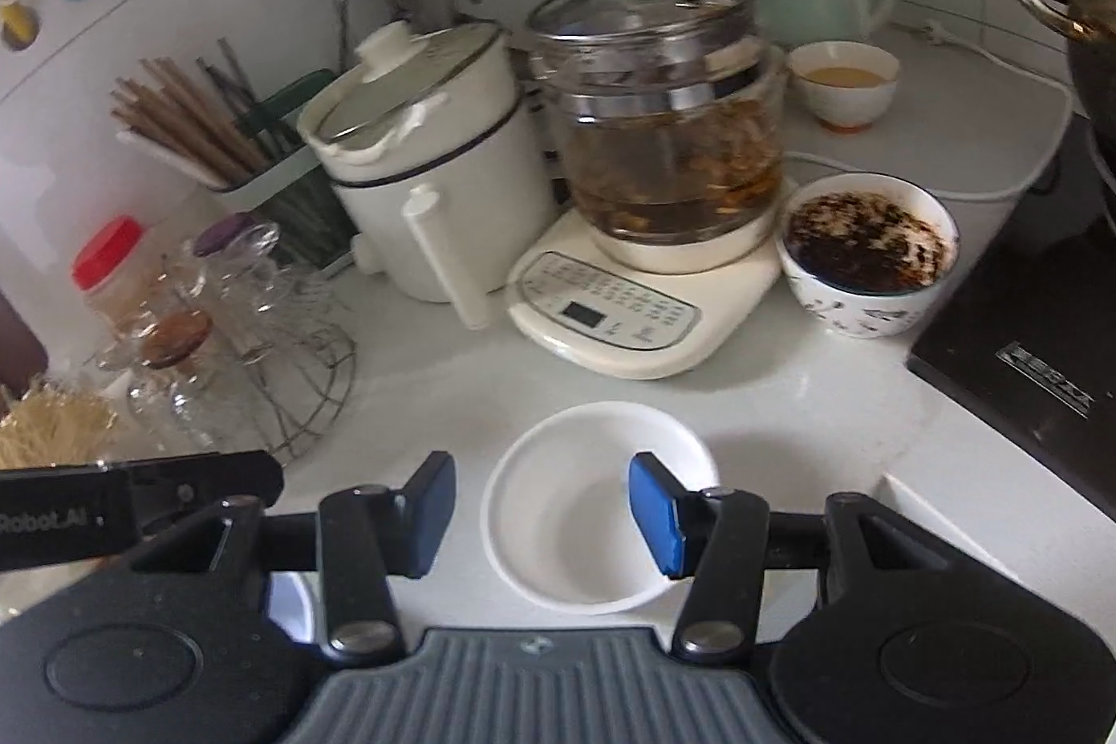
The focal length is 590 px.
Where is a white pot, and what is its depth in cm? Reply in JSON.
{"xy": [460, 154], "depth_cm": 39.7}
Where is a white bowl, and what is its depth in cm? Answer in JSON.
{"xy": [853, 314], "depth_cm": 30.9}
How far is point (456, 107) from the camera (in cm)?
37.7
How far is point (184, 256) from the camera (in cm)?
43.8
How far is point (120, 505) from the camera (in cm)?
16.4
